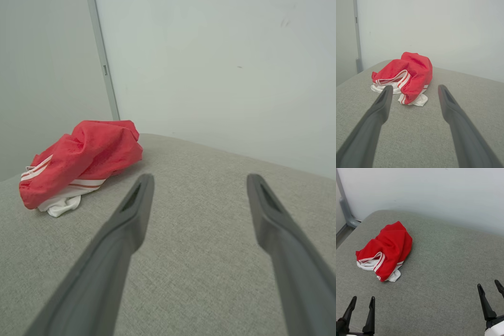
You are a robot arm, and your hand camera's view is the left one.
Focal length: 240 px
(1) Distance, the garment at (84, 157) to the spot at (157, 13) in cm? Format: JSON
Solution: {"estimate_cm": 56.8}
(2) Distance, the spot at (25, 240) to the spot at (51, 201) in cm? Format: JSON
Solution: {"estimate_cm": 6.0}
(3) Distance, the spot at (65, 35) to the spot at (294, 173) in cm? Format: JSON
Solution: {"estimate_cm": 85.8}
